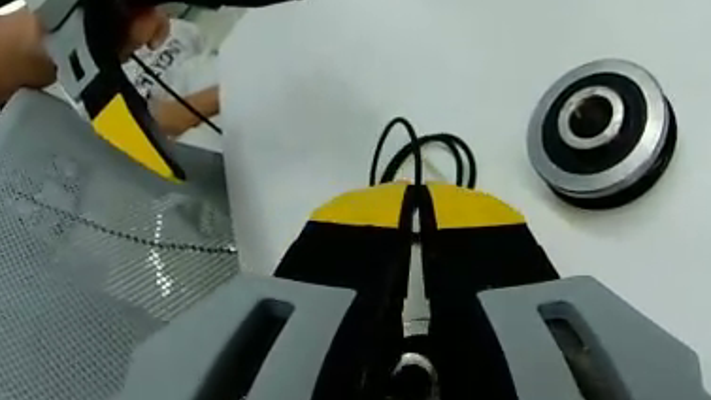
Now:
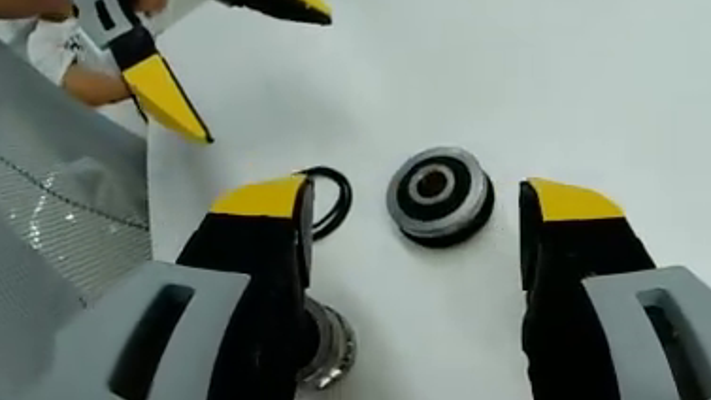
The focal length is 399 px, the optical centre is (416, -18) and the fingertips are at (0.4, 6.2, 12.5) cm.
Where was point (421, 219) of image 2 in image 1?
[582, 172]
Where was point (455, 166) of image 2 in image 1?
[621, 86]
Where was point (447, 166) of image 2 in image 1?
[610, 87]
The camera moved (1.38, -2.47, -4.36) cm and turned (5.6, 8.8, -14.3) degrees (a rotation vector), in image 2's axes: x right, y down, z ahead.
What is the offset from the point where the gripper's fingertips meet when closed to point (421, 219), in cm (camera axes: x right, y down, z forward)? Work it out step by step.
In image 1: (582, 172)
Lens distortion: too large to triangulate
Depth by eye ~ 13.3 cm
Right of the camera ~ 0.2 cm
Down from the camera ~ 9.0 cm
From the fingertips = (right, down, depth) - fingertips = (0.2, 9.0, 13.3) - (0.4, 6.2, 12.5) = (-0.2, 2.8, 0.8) cm
Is that point where the fingertips would close? no
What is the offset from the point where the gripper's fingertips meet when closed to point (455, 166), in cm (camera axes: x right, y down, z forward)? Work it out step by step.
In image 1: (621, 86)
Lens distortion: too large to triangulate
Depth by eye ~ 14.8 cm
Right of the camera ~ 1.6 cm
Down from the camera ~ 7.4 cm
From the fingertips = (right, down, depth) - fingertips = (1.6, 7.4, 14.8) - (0.4, 6.2, 12.5) = (1.2, 1.2, 2.3) cm
Is that point where the fingertips would close? no
